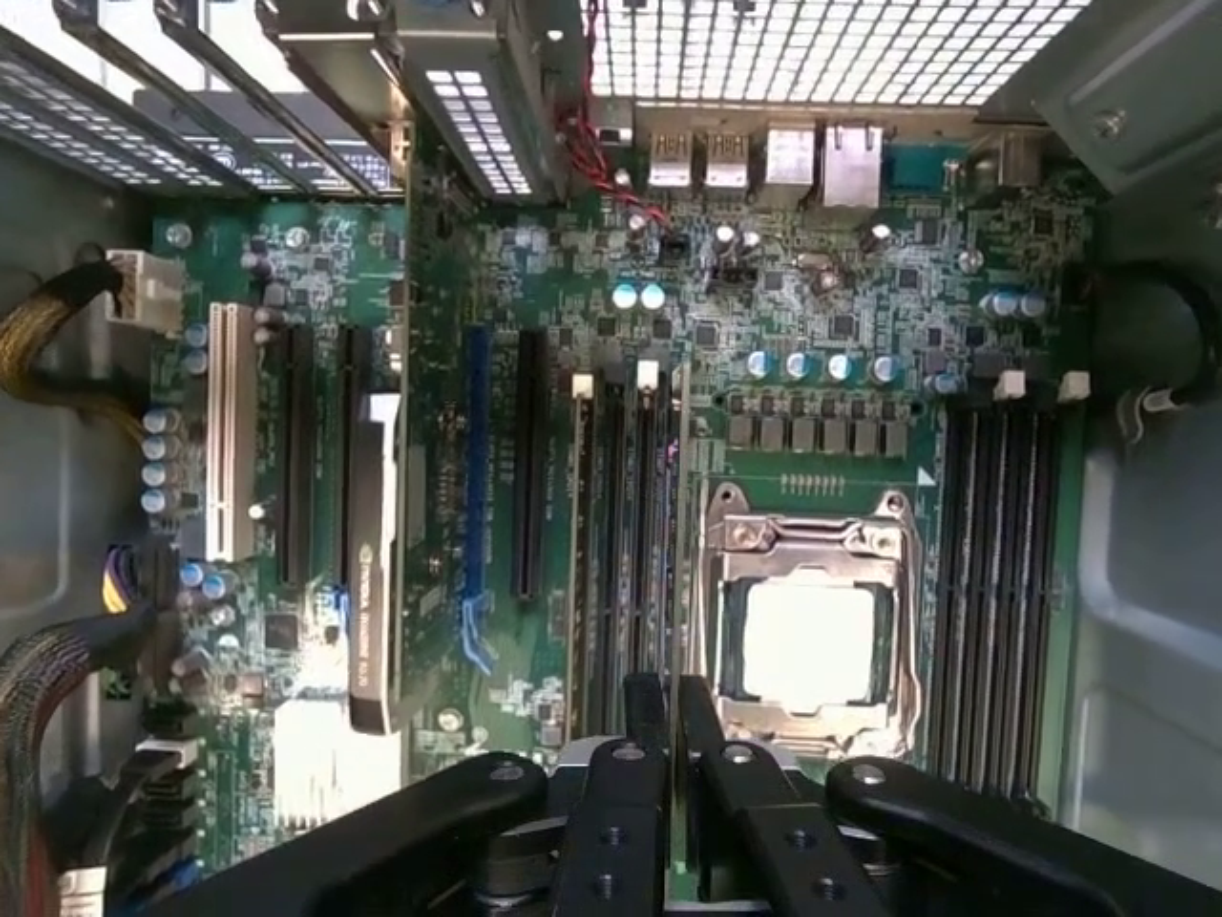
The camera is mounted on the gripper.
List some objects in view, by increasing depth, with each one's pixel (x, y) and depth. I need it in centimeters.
- black cable bundle: [1201, 386], 20.3 cm
- black cable bundle: [104, 285], 20.9 cm
- red wire: [585, 149], 23.2 cm
- green motherboard: [560, 402], 25.7 cm

